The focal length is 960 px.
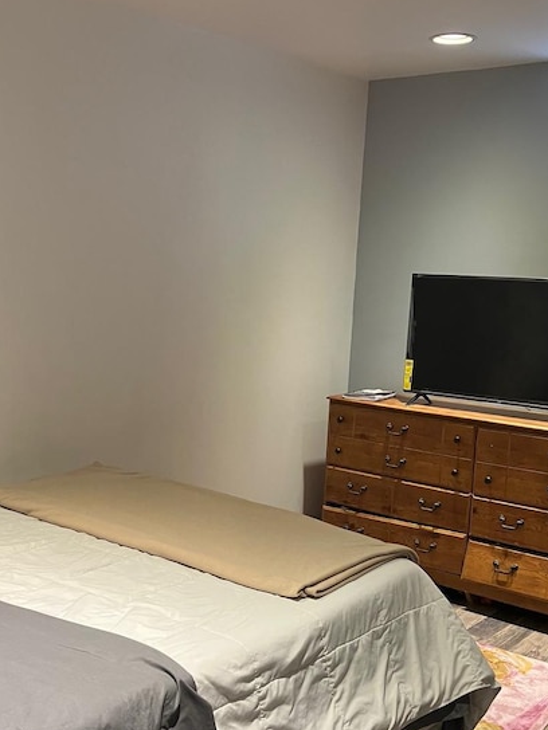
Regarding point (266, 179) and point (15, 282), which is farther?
point (266, 179)

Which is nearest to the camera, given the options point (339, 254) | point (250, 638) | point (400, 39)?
point (250, 638)

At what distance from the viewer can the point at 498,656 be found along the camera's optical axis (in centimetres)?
371

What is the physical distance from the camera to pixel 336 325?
4970 millimetres

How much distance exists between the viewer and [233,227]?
14.0 ft

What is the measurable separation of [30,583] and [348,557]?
835mm

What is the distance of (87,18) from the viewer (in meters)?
3.55

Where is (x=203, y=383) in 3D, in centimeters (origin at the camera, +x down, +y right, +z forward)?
(8, -31, 421)

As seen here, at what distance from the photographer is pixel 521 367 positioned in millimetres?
4188

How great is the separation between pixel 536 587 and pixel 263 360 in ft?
5.18

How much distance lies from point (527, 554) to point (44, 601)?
241 centimetres

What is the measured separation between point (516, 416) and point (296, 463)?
3.71 ft

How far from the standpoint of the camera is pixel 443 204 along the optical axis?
471 cm

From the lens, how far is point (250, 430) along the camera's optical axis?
4.49m

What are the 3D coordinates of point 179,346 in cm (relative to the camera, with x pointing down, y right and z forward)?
(-8, -40, 408)

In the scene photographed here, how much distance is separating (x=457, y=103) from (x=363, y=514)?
6.49 ft

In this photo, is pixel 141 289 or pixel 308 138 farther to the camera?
pixel 308 138

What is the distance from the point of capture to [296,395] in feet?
15.6

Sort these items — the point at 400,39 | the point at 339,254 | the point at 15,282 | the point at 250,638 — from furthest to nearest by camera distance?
the point at 339,254
the point at 400,39
the point at 15,282
the point at 250,638

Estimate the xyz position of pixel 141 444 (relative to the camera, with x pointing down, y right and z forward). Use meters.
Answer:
(0.33, -0.55, 3.96)

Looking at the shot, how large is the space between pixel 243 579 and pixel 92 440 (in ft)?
4.99

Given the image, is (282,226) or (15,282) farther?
(282,226)

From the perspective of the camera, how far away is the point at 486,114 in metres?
4.56
